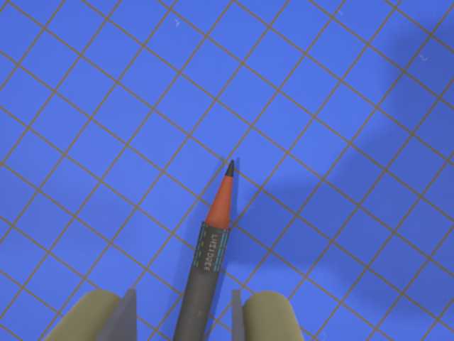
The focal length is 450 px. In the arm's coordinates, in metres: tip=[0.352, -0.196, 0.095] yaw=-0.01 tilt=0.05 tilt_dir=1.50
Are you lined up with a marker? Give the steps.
Marker: at (206, 265)
Spot straight below the gripper: (198, 266)
Error right in the picture ~ 0.003 m
Error up in the picture ~ 0.001 m
Picture right, in the arm's axes = (cos(yaw), sin(yaw)) = (cos(-0.01), sin(-0.01)) = (1.000, -0.010)
Picture up, in the arm's axes = (-sin(yaw), cos(yaw)) = (0.010, 1.000)
Move = error right * picture right + error up * picture up = 0.003 * (1.000, -0.010) + 0.001 * (0.010, 1.000) = (0.003, 0.001) m
Goal = tip + move = (0.352, -0.196) + (0.003, 0.001) = (0.355, -0.195) m
Length of the move = sqrt(0.003**2 + 0.001**2) = 0.003 m
Lined up (within 0.02 m)? 0.003 < 0.02, so yes
